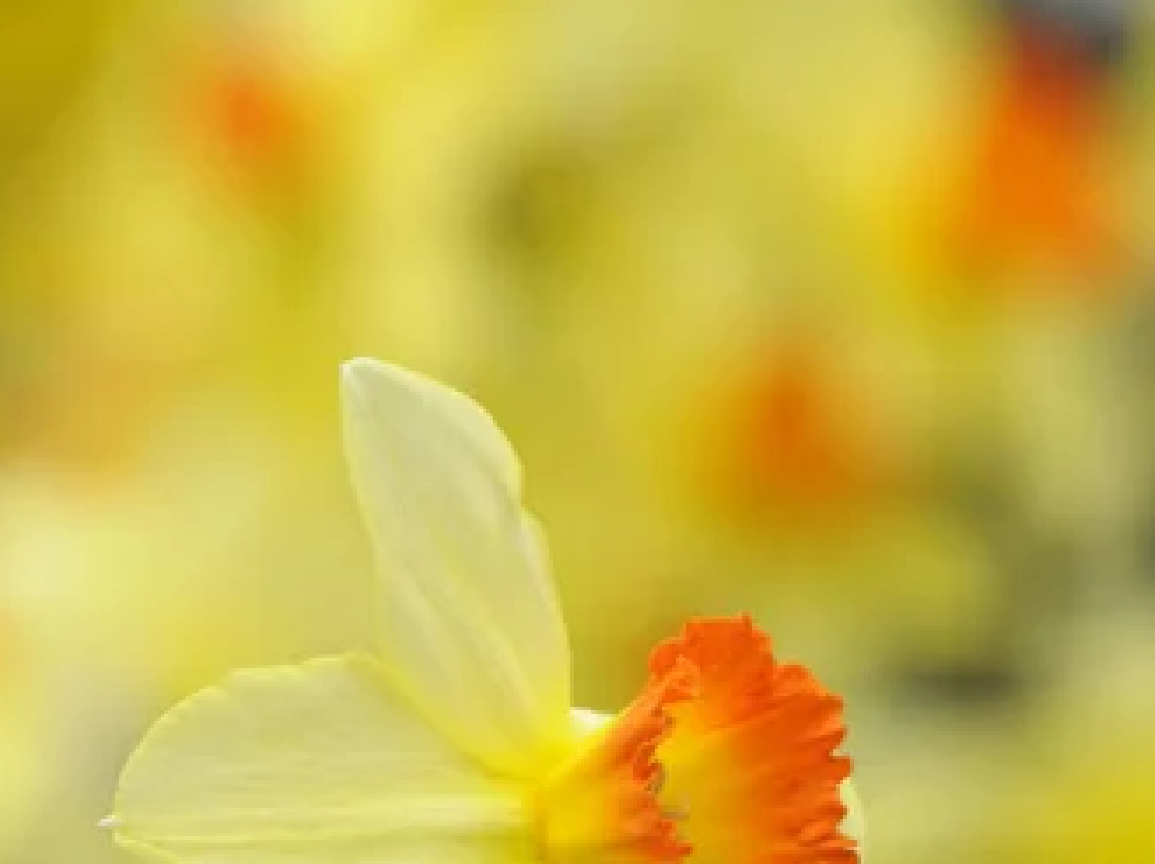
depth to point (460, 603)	41.9 centimeters
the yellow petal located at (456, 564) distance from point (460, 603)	0.4 centimeters
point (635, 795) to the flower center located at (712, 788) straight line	1.8 centimeters
